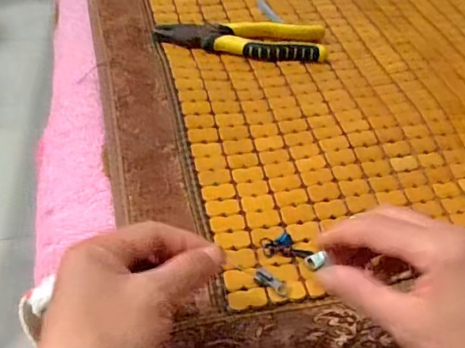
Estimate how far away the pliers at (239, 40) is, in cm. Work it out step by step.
Opposite edges: (152, 34), (322, 38)
Real size parallel to the image plane ≈ 19.2 cm
Size in pixels = sqrt((322 - 152)^2 + (38 - 34)^2) = 170 px
Focal length ≈ 490 px
Distance = focal length * real size / size in pixels = 490 * 19.2 / 170 = 55.3 cm
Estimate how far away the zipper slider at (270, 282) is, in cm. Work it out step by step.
Opposite edges: (255, 272), (288, 293)
Real size parallel to the image plane ≈ 2.8 cm
Size in pixels = sqrt((288 - 255)^2 + (293 - 272)^2) = 39 px
Distance = focal length * real size / size in pixels = 490 * 2.8 / 39 = 35.2 cm
